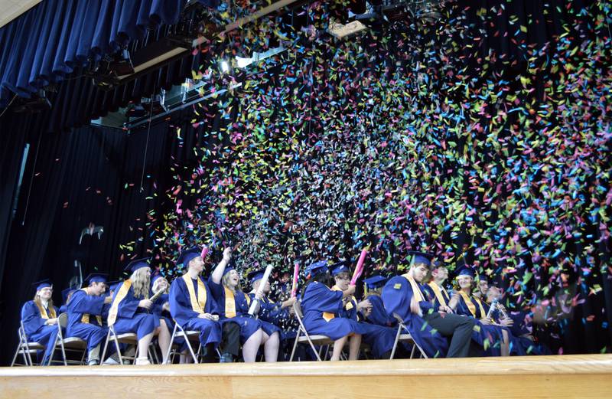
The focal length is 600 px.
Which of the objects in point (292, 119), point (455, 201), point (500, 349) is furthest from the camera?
point (292, 119)

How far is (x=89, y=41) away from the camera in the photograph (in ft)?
16.8

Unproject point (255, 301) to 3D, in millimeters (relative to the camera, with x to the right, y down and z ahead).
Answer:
(-438, 889, 5262)

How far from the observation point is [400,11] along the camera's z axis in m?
5.57

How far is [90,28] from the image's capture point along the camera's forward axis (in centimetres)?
516

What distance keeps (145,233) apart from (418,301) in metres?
5.42

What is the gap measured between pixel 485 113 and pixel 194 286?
3252 mm

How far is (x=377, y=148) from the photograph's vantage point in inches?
259

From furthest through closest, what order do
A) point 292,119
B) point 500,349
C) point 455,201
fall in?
point 292,119 → point 455,201 → point 500,349

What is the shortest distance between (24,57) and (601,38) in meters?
5.35

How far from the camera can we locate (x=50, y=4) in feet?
19.2

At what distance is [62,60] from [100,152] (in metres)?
4.45

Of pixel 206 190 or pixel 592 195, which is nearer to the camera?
pixel 592 195

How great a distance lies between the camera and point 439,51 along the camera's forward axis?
6.24 m

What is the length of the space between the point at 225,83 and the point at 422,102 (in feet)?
7.97

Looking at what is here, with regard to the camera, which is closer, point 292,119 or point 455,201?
point 455,201

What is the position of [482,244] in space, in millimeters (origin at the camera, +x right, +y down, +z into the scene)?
(1730, 443, 5906)

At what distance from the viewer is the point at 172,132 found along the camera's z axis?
930 cm

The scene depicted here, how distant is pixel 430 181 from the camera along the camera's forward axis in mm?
6121

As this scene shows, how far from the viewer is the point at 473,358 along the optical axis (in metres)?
1.50

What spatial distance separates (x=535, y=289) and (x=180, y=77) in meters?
4.39

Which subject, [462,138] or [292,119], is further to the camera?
[292,119]

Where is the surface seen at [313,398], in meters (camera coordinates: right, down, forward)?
(0.02, 0.59, 1.79)
